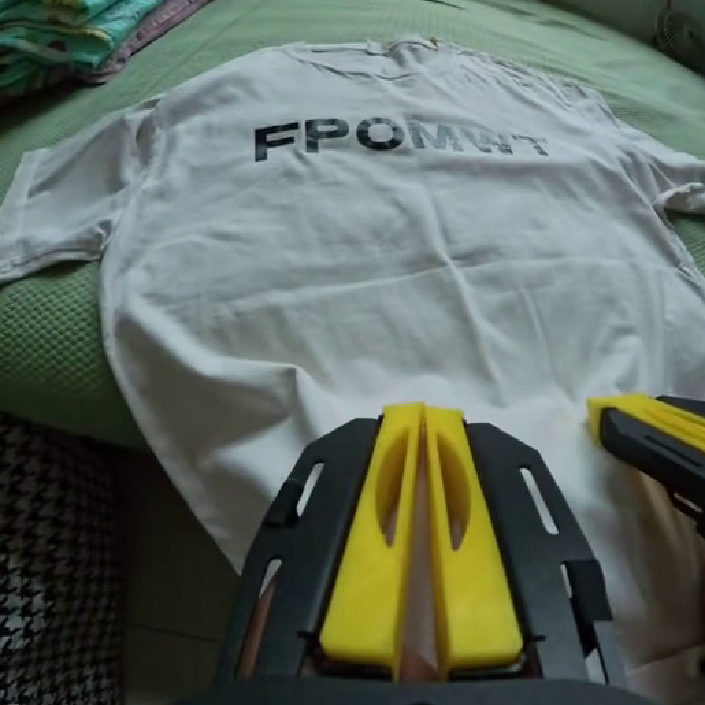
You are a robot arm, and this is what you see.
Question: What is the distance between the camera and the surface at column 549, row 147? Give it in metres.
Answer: That's 0.341 metres.

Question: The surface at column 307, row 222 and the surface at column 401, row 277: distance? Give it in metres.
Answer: 0.082 metres

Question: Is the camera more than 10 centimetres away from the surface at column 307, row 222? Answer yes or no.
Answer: yes

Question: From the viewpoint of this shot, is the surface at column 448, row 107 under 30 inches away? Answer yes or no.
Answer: yes

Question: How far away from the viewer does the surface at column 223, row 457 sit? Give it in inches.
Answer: About 8.9 inches.

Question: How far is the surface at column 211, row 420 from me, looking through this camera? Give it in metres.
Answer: Roughly 0.233 metres from the viewpoint.

